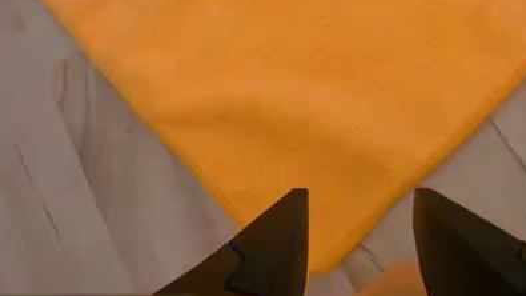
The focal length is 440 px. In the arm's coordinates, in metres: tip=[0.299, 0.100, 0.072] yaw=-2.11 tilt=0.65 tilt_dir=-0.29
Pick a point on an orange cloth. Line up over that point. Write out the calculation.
Orange cloth: at (313, 23)
Where the gripper would land: (388, 224)
Gap right in the picture ≈ -0.034 m
Gap up in the picture ≈ 0.100 m
Picture right, in the arm's axes = (cos(yaw), sin(yaw)) = (cos(-2.11), sin(-2.11)) = (-0.513, -0.858)
Picture up, in the arm's axes = (-sin(yaw), cos(yaw)) = (0.858, -0.513)
Move = gap right × picture right + gap up × picture up = -0.034 × (-0.513, -0.858) + 0.100 × (0.858, -0.513) = (0.103, -0.022) m
New position = tip + move = (0.299, 0.100) + (0.103, -0.022) = (0.402, 0.078) m
Distance to move = √(0.103² + (-0.022)²) = 0.105 m
Lined up already (within 0.02 m)? 0.105 ≥ 0.02, so no
